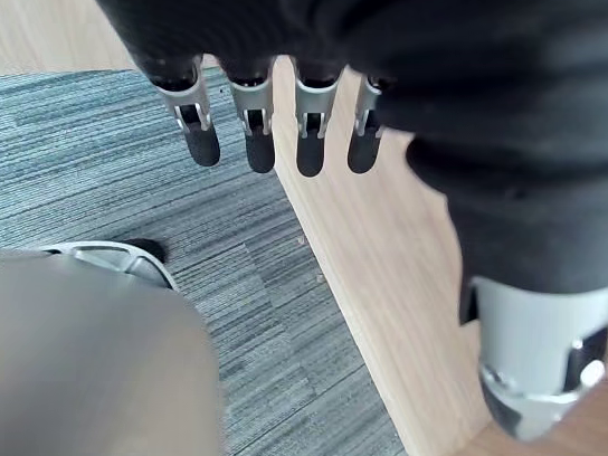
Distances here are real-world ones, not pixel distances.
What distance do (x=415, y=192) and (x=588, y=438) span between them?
47.4cm

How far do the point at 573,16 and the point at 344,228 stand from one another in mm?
583

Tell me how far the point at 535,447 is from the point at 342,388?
0.319m

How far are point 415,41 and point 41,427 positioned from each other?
0.133 m

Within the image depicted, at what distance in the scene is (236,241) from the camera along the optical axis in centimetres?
60.8

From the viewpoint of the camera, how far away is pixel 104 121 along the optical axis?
1.848ft

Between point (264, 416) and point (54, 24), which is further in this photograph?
point (264, 416)

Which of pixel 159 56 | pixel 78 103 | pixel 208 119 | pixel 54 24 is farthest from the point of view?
pixel 78 103

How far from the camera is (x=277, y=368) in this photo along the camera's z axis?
598mm

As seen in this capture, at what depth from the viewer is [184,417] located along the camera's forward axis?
0.495 feet

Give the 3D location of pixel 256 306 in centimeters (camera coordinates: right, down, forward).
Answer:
(-8.5, 14.1, 60.2)

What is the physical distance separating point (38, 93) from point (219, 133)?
284 millimetres

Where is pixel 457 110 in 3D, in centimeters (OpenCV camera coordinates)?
(2.1, -1.6, 4.8)

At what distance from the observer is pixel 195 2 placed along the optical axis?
0.058 meters

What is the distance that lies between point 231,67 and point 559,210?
3.82 inches

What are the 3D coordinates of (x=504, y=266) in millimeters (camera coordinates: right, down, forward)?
(32, 6, 54)

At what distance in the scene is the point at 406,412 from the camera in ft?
2.025

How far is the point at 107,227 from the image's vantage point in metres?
0.540

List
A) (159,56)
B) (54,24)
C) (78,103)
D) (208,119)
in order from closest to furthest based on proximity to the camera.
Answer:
(159,56)
(208,119)
(54,24)
(78,103)

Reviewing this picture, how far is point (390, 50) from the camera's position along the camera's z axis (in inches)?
1.93

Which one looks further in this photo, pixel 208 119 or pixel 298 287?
pixel 298 287

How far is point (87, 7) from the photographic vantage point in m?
0.408

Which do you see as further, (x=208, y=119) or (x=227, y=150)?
(x=227, y=150)
